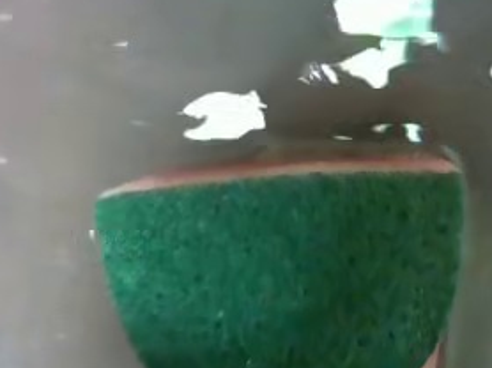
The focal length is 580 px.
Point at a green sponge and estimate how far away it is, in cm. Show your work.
Position in the image: (285, 260)
Edges: (139, 353), (439, 338)
Size in the image = √((439 − 139)² + (353 − 338)²) = 300 px
True size ≈ 4.3 cm
Distance from the camera = focal length × true size / size in the image = 580 × 4.3 / 300 = 8.3 cm
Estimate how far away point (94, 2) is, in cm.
10.7
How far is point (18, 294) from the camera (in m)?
0.117
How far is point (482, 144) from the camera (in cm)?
10.4
